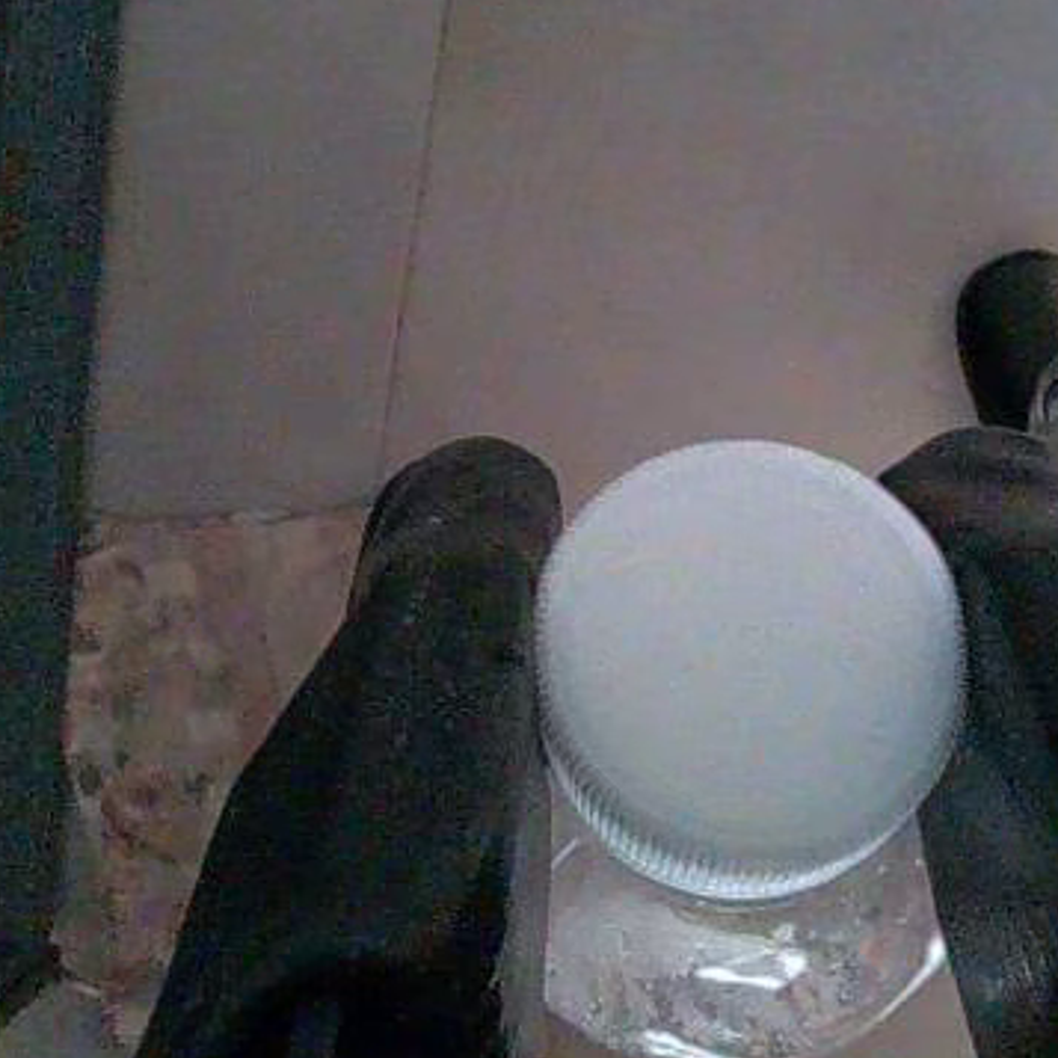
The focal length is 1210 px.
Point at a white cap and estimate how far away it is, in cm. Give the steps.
Position in the image: (751, 641)
Edges: (751, 443), (751, 899)
Size in pixels = 899 - 443 = 456 px
Real size ~ 2.9 cm
Depth = focal length * real size / size in pixels = 1210 * 2.9 / 456 = 7.7 cm
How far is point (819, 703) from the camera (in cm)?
7.5
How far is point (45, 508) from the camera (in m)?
0.771
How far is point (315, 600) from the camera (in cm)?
76.3
